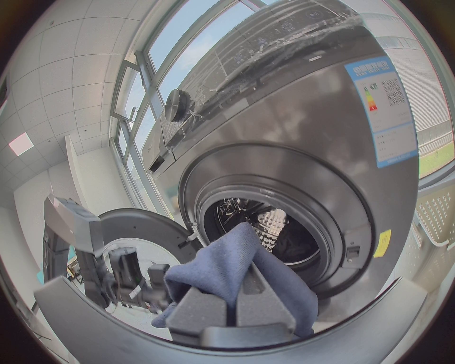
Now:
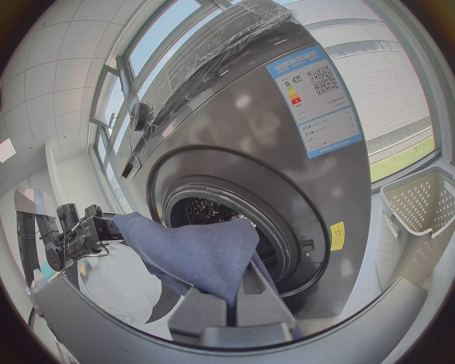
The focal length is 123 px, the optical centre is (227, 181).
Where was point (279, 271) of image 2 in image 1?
[318, 275]
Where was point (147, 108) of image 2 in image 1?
[187, 97]
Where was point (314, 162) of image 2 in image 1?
[379, 171]
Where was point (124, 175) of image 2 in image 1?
[152, 169]
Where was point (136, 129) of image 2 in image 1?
[173, 119]
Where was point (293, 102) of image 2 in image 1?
[371, 109]
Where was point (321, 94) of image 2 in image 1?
[392, 105]
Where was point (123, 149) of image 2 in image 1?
[151, 141]
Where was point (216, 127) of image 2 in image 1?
[285, 122]
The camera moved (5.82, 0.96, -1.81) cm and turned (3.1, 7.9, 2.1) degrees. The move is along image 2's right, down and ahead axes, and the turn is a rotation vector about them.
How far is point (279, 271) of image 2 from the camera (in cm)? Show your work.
Match in image 1: (318, 275)
Lens distortion: too large to triangulate
Depth by eye ≈ 20.7 cm
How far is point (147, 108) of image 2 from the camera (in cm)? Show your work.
Match in image 1: (187, 97)
Lens distortion: too large to triangulate
Depth by eye ≈ 18.6 cm
